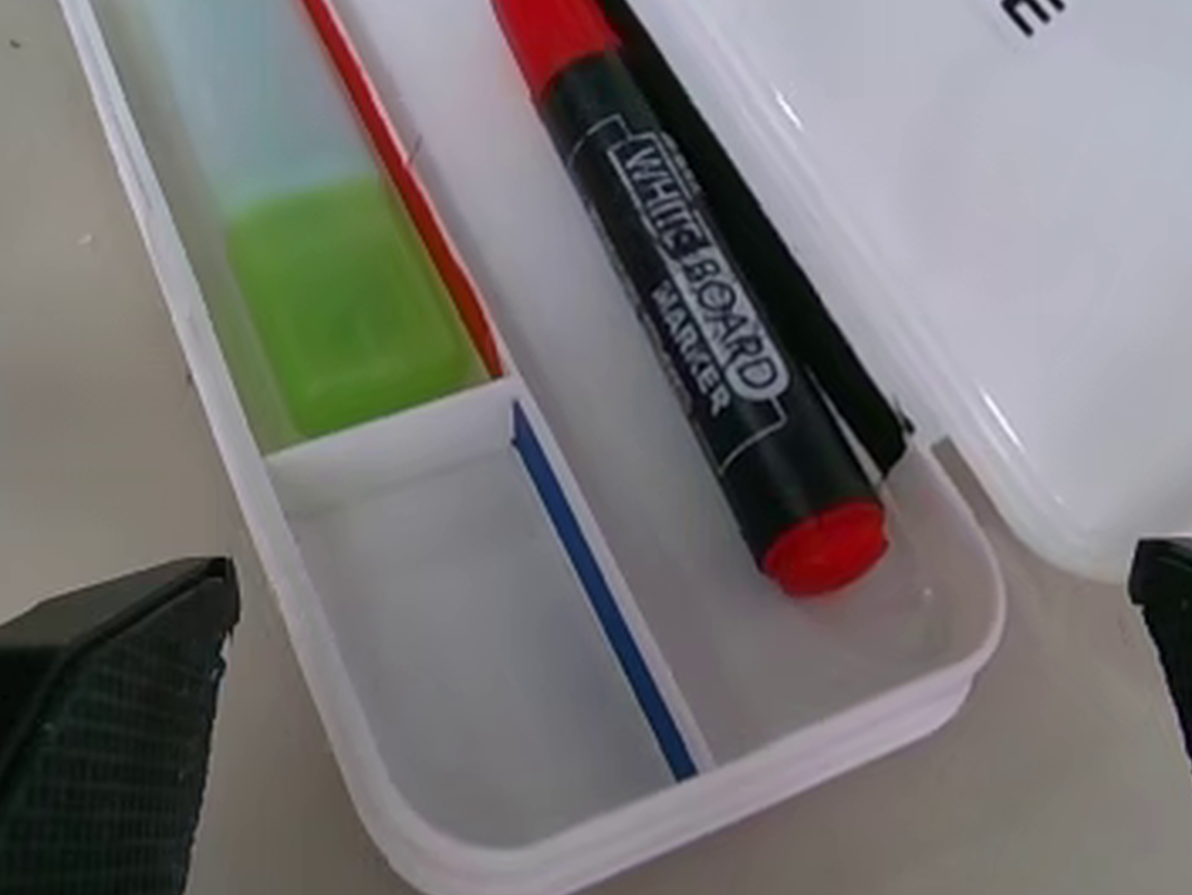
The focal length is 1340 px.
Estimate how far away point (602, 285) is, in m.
0.19
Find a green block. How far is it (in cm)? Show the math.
Position in the image: (352, 309)
Edges: (257, 333), (431, 267)
Size in the image = √((431 − 257)² + (333 − 267)²) = 186 px
True size ≈ 2.4 cm
Distance from the camera = focal length × true size ÷ size in the image = 1340 × 2.4 ÷ 186 = 17.3 cm
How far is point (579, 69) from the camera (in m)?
0.20
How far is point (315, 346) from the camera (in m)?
0.17
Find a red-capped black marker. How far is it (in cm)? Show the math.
Position in the image: (795, 484)
Edges: (628, 296), (725, 247)
Size in the image = √((725 − 628)² + (296 − 247)²) = 109 px
True size ≈ 1.4 cm
Distance from the camera = focal length × true size ÷ size in the image = 1340 × 1.4 ÷ 109 = 17.2 cm
